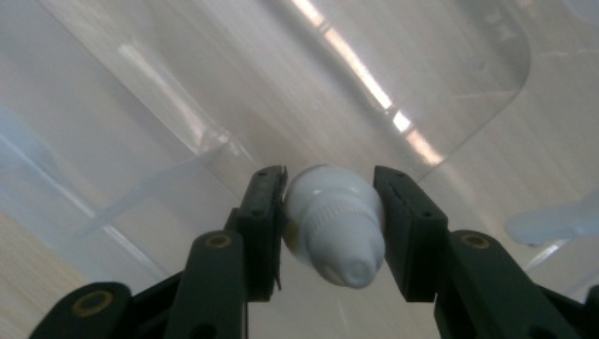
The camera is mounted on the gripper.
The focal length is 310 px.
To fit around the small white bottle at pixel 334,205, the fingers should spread 2.6 centimeters.
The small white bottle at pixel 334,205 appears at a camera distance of 8.0 centimeters.
